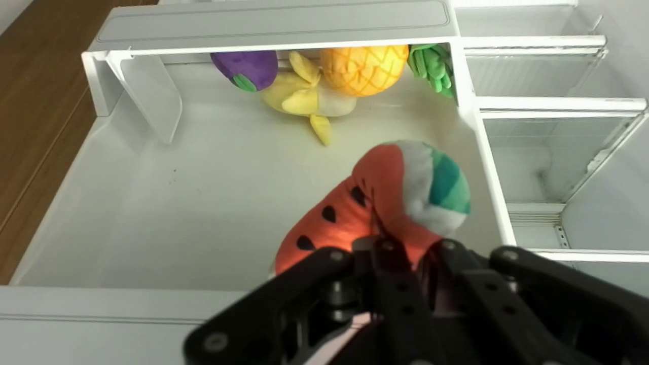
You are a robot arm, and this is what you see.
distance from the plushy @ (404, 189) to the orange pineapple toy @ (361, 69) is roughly 282 mm
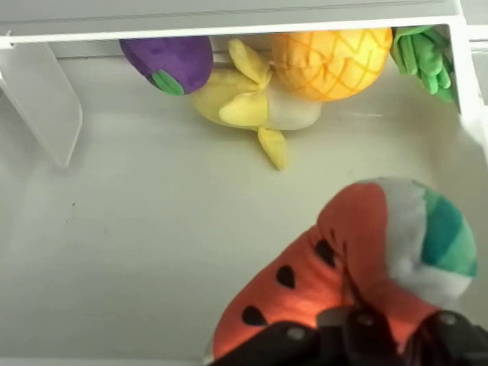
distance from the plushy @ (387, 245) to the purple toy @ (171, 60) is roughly 332 mm
